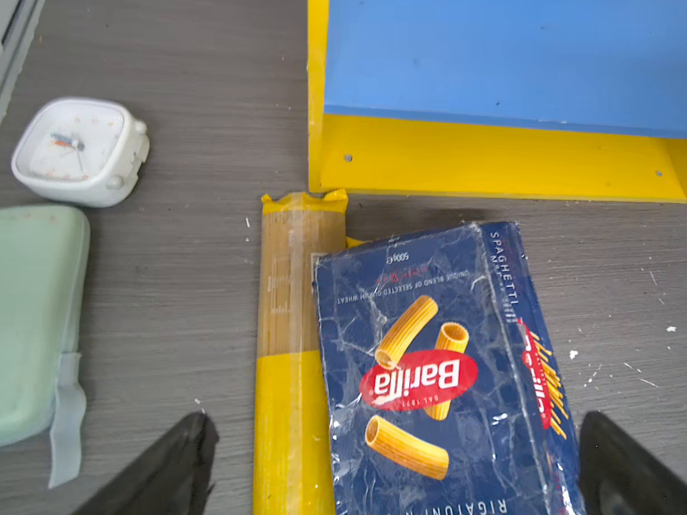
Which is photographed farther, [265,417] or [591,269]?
[591,269]

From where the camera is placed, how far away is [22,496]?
33.3cm

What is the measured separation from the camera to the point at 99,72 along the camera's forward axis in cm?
44.8

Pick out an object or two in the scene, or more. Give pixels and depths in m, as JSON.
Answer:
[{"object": "white clock", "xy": [78, 148], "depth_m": 0.379}, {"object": "pale green case", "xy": [4, 330], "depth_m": 0.324}]

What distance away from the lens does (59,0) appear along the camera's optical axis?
0.472 meters

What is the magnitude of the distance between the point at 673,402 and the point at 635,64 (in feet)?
1.108

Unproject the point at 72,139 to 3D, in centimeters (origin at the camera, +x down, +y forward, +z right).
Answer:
(-10.6, 38.2, -25.1)

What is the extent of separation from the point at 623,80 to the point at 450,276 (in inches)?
10.27

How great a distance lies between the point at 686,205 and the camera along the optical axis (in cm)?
45.8

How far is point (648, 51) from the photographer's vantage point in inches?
13.53

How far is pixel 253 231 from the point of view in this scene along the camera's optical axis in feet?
1.336

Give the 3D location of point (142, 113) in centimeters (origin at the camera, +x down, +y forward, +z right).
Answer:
(-15.1, 43.6, -21.8)

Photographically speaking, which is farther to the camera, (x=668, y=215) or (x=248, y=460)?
(x=668, y=215)

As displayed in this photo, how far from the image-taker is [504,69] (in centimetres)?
31.7

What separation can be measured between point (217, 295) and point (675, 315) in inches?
20.20

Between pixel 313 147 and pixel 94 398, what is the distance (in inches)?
10.58

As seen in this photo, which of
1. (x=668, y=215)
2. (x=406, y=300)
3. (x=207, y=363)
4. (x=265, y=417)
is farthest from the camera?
(x=668, y=215)

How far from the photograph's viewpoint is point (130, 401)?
14.02 inches
